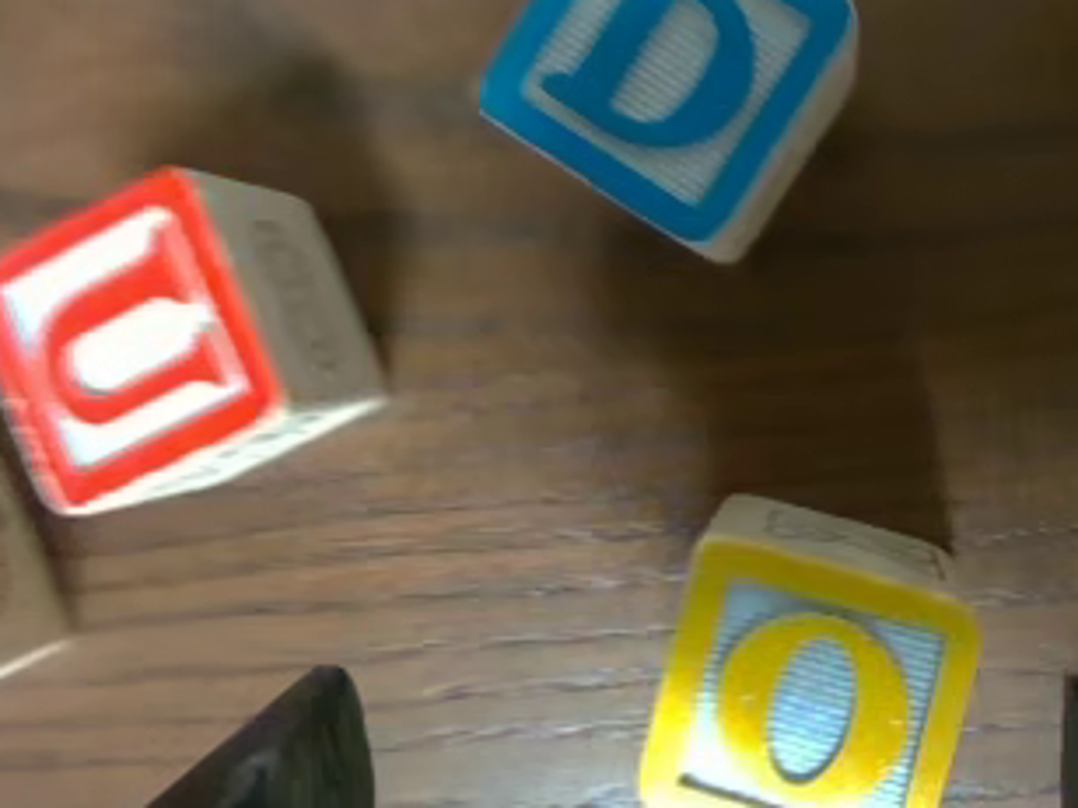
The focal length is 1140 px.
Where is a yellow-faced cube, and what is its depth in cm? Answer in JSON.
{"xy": [824, 641], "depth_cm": 11.5}
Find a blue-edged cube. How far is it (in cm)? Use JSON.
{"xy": [670, 78], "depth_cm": 11.8}
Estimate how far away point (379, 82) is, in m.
0.15
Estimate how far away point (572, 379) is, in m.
0.15
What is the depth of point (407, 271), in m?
0.15
